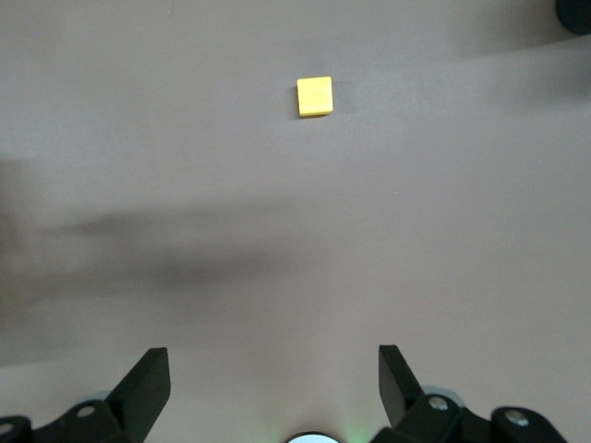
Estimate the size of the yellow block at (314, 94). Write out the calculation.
True span ≈ 5.1 cm
Edges: (313, 77), (317, 114)
Span in pixels = √((317 - 313)² + (114 - 77)²) = 37 px
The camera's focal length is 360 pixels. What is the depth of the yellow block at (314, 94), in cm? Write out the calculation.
Distance from the camera = focal length × true span / span in pixels = 360 × 5.1 / 37 = 49.6 cm
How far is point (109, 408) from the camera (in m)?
0.11
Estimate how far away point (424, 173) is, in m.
0.58
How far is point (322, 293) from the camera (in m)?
0.63
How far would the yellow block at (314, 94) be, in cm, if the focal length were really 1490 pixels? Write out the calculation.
Distance from the camera = focal length × true span / span in pixels = 1490 × 5.1 / 37 = 205.4 cm
